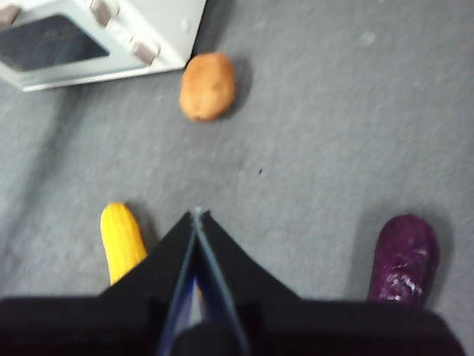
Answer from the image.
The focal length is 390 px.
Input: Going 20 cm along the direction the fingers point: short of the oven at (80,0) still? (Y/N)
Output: Y
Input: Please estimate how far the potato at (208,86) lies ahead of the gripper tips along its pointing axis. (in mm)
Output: 319
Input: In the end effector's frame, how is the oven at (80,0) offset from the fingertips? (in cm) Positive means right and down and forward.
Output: -13.0, -6.1, +34.6
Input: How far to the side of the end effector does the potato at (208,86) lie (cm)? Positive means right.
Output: +1.0
